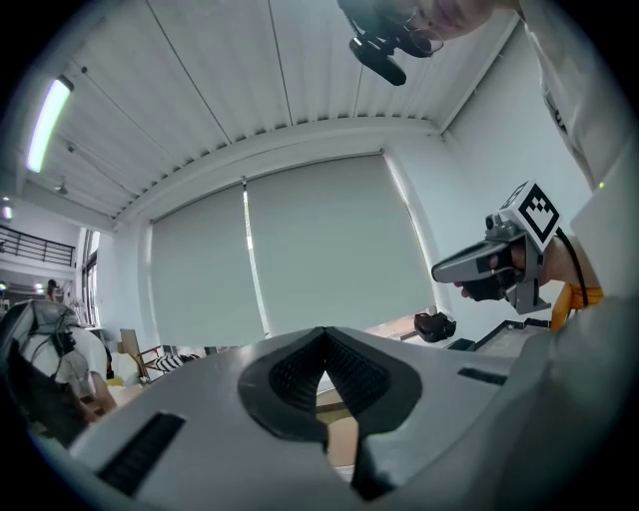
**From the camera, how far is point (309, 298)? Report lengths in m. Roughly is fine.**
Roughly 1.4 m

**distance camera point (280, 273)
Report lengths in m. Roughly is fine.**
Roughly 1.5 m

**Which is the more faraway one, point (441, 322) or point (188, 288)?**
Point (188, 288)

